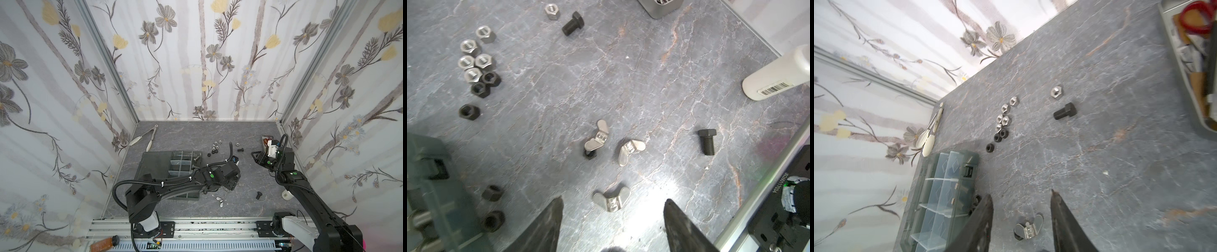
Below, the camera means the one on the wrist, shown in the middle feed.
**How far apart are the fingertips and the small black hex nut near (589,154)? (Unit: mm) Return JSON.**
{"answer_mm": 126}

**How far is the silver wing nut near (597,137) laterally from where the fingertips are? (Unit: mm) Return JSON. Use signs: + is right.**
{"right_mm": -22}

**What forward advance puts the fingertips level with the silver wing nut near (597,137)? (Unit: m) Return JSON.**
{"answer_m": 0.124}

